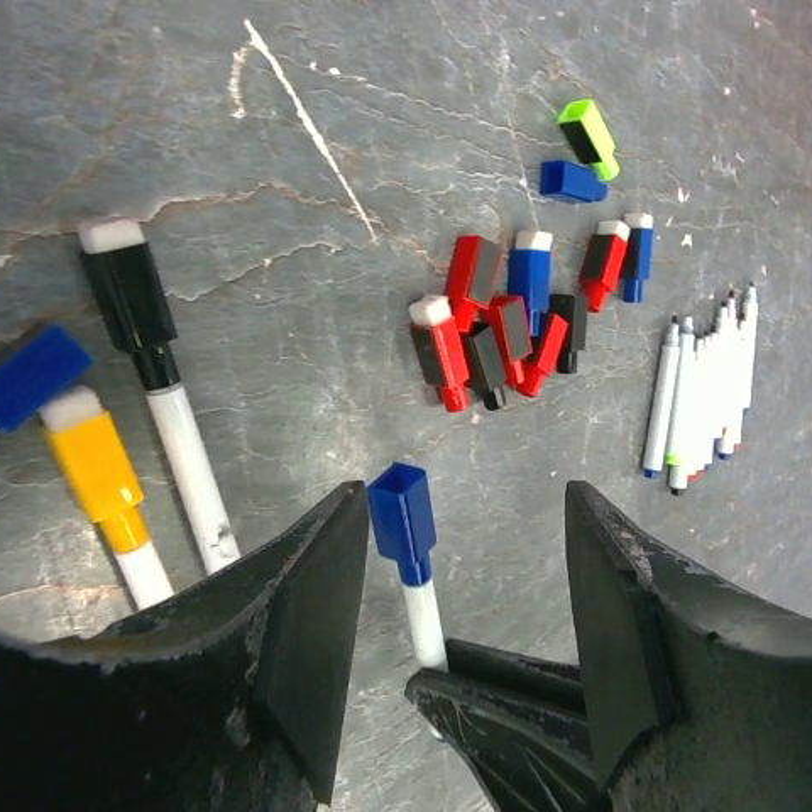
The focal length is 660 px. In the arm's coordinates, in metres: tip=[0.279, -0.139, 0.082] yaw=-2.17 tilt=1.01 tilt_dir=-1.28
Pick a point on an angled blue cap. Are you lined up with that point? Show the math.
Angled blue cap: at (401, 511)
Going straight down, the gripper lands at: (390, 469)
Gap right in the picture ≈ 0.000 m
Gap up in the picture ≈ -0.010 m
Picture right, in the arm's axes = (cos(yaw), sin(yaw)) = (cos(-2.17), sin(-2.17)) = (-0.564, -0.826)
Picture up, in the arm's axes = (-sin(yaw), cos(yaw)) = (0.826, -0.564)
Move = gap right × picture right + gap up × picture up = 0.000 × (-0.564, -0.826) + (-0.010) × (0.826, -0.564) = (-0.008, 0.006) m
Target = tip + move = (0.279, -0.139) + (-0.008, 0.006) = (0.271, -0.133) m
Length of the move = √((-0.008)² + 0.006²) = 0.010 m
Lined up (within 0.02 m)? 0.010 < 0.02, so yes
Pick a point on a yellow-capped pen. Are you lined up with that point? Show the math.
Yellow-capped pen: at (82, 432)
Going straight down, the gripper lands at: (390, 469)
Gap right in the picture ≈ -0.059 m
Gap up in the picture ≈ 0.013 m
Picture right, in the arm's axes = (cos(yaw), sin(yaw)) = (cos(-2.17), sin(-2.17)) = (-0.564, -0.826)
Picture up, in the arm's axes = (-sin(yaw), cos(yaw)) = (0.826, -0.564)
Move = gap right × picture right + gap up × picture up = -0.059 × (-0.564, -0.826) + 0.013 × (0.826, -0.564) = (0.044, 0.041) m
Target = tip + move = (0.279, -0.139) + (0.044, 0.041) = (0.323, -0.098) m
Length of the move = √(0.044² + 0.041²) = 0.060 m
Lined up (within 0.02 m)? 0.060 ≥ 0.02, so no
